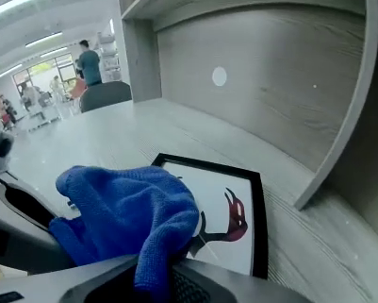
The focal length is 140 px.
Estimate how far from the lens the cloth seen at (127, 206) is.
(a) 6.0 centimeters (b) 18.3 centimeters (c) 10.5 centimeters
c
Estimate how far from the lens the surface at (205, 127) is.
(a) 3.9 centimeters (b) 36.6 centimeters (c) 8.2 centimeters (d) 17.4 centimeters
b
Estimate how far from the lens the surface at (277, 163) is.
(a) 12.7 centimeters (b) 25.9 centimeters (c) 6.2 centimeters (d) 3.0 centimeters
b
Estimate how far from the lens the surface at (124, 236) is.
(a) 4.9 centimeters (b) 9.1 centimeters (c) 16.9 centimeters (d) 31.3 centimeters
b
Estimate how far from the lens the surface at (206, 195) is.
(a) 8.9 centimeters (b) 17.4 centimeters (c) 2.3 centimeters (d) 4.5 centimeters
b
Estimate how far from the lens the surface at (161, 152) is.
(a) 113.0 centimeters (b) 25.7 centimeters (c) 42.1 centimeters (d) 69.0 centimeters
b
